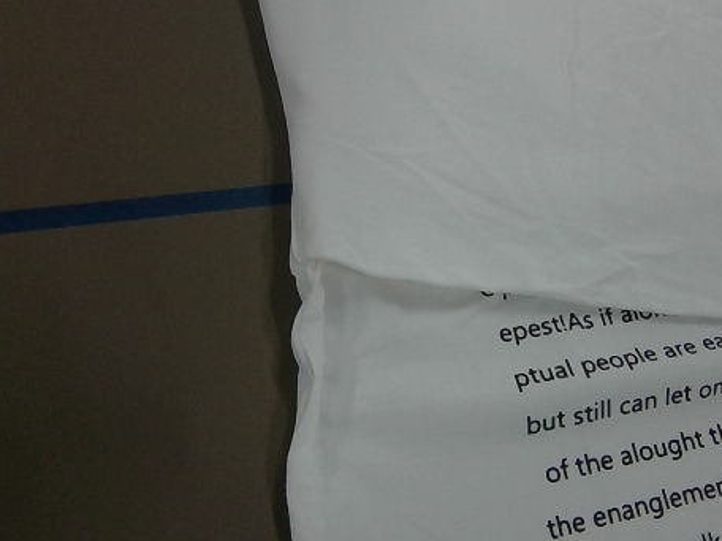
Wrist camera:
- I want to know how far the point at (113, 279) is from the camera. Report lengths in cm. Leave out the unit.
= 31.7
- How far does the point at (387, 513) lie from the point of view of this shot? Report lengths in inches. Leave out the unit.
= 12.0
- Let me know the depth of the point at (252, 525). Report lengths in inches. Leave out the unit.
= 11.7
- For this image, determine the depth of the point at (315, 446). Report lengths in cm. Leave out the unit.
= 30.8
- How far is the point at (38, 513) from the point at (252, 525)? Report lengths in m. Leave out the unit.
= 0.081
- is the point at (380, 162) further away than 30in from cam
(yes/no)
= no
